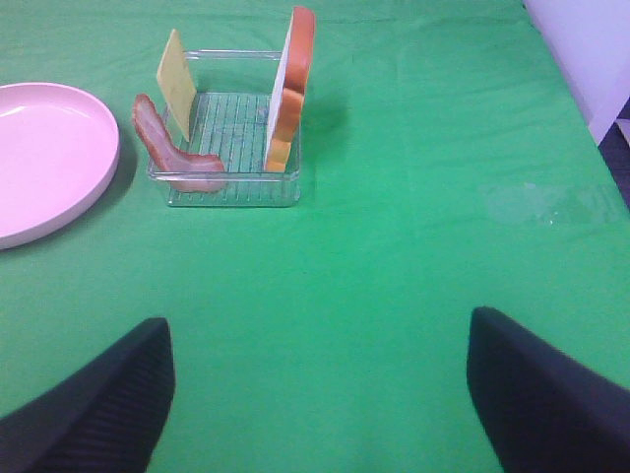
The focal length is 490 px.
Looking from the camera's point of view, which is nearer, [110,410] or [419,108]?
[110,410]

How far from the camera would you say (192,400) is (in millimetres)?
343

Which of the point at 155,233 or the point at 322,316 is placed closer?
the point at 322,316

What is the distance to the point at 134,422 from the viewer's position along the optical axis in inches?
3.77

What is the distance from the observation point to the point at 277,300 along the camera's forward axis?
394 mm

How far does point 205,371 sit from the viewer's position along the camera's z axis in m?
0.36

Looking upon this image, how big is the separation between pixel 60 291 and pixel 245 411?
179 mm

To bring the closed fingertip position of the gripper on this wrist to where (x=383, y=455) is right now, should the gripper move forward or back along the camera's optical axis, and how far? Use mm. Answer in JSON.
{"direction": "forward", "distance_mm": 204}

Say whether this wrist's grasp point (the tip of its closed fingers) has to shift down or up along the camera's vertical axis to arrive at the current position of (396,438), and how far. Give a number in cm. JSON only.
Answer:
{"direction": "down", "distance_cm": 11.5}

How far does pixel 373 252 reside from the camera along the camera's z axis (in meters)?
0.43

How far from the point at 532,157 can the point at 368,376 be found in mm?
295

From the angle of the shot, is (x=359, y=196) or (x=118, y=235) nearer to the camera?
(x=118, y=235)

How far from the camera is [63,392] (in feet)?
0.27

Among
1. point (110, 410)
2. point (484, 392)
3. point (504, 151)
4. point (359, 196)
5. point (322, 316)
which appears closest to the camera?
point (110, 410)

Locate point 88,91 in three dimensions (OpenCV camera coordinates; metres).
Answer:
(-0.251, -0.141, 0.550)

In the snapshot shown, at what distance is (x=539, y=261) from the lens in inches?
16.70

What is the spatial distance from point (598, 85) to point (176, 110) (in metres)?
0.46

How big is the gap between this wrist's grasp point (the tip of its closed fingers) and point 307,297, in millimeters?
278

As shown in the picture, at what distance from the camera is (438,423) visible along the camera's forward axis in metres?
0.34

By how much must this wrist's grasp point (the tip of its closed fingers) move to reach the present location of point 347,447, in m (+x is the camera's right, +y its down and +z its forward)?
(0.021, 0.120, 0.207)

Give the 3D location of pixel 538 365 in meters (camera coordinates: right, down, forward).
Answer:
(0.040, 0.026, 0.090)

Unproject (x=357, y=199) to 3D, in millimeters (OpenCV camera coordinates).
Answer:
(40, -18, 464)

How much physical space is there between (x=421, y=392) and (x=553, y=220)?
0.21m

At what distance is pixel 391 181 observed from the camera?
0.48 meters

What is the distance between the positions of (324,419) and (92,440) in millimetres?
281

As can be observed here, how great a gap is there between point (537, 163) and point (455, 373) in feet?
0.82

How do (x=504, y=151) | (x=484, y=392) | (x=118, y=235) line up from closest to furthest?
1. (x=484, y=392)
2. (x=118, y=235)
3. (x=504, y=151)
